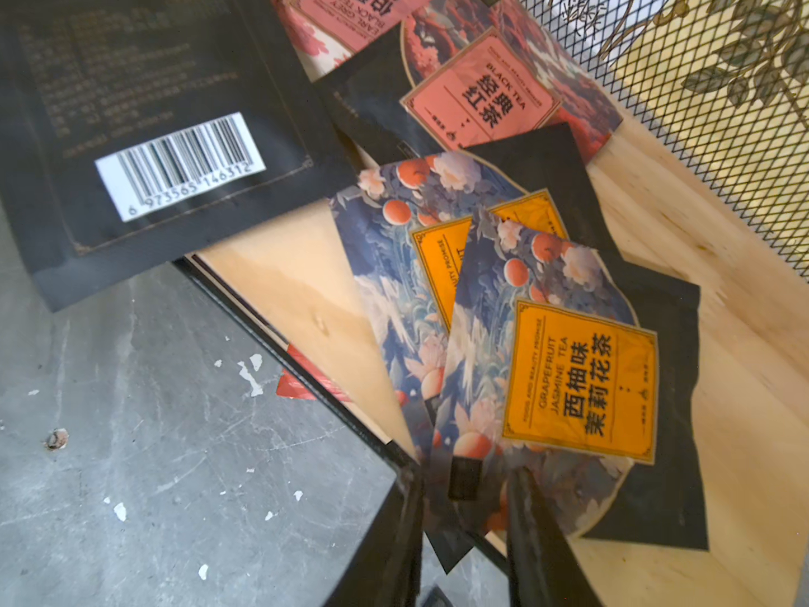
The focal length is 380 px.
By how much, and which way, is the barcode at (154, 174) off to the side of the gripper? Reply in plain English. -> Estimate: 8.0 cm left.
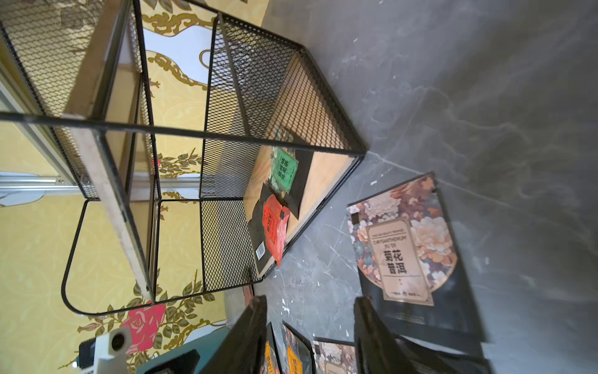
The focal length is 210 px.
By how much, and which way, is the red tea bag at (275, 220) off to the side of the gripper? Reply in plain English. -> Estimate: 4.1 cm left.
